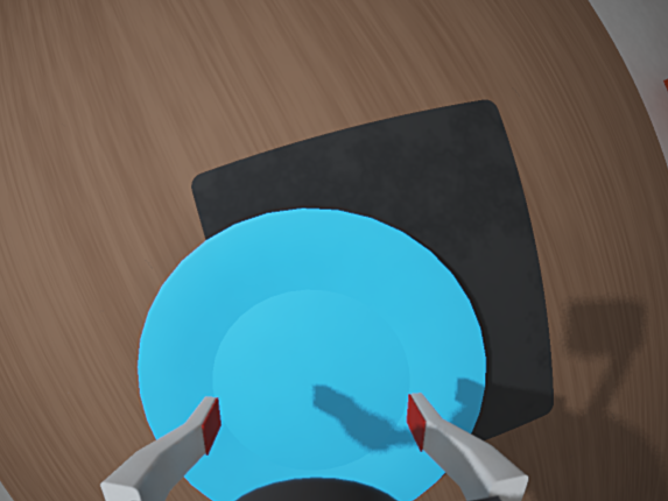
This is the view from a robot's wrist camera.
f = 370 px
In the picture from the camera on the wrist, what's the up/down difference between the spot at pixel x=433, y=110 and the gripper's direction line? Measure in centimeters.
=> up by 17.5
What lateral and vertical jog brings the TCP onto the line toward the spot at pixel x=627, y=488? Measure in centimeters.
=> right by 37.0 and down by 18.8
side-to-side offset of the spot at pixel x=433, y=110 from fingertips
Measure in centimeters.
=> right by 8.6
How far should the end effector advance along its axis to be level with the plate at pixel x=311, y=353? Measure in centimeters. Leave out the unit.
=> 8.4
